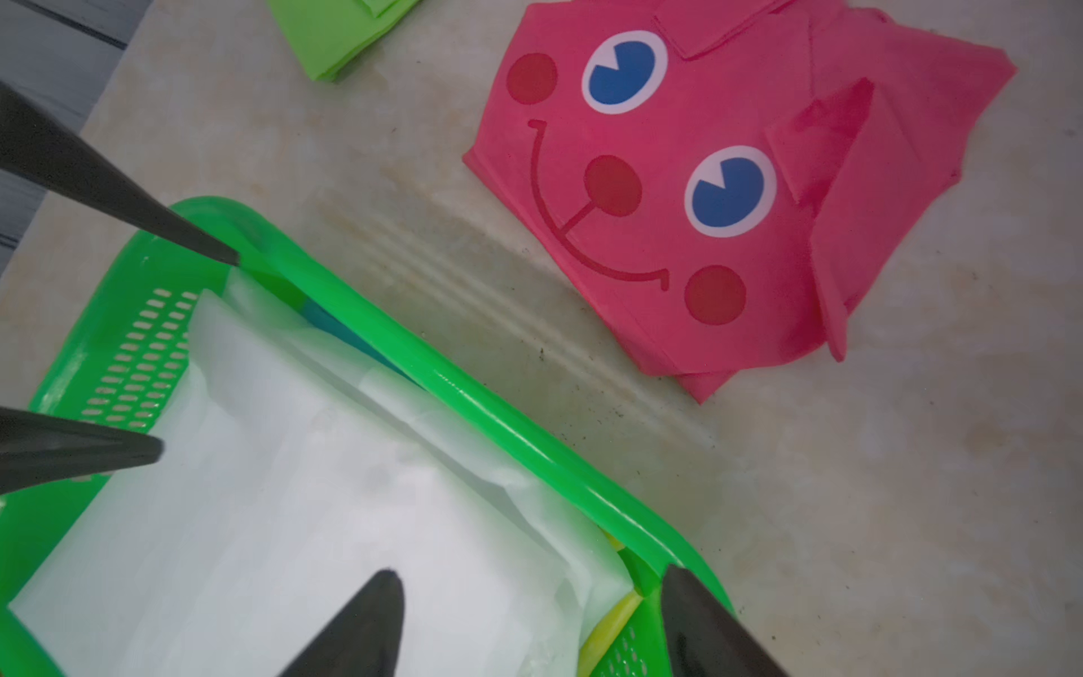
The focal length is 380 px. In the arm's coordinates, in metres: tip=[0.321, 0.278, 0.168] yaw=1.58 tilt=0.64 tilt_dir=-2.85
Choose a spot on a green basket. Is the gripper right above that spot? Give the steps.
Green basket: pixel (118, 368)
Going straight down, the gripper lands at: (585, 475)
Offset right in the picture ≈ -0.272 m
Offset up in the picture ≈ 0.062 m
Picture right, in the arm's axes = (cos(yaw), sin(yaw)) = (cos(1.58), sin(1.58)) = (-0.009, 1.000)
Picture up, in the arm's axes = (-sin(yaw), cos(yaw)) = (-1.000, -0.009)
Move = offset right * picture right + offset up * picture up = -0.272 * (-0.009, 1.000) + 0.062 * (-1.000, -0.009) = (-0.060, -0.273) m
Target = tip + move = (0.321, 0.278) + (-0.060, -0.273) = (0.261, 0.005) m
Distance to move = sqrt((-0.060)^2 + (-0.273)^2) = 0.280 m
Lined up (within 0.02 m)? 0.280 >= 0.02, so no
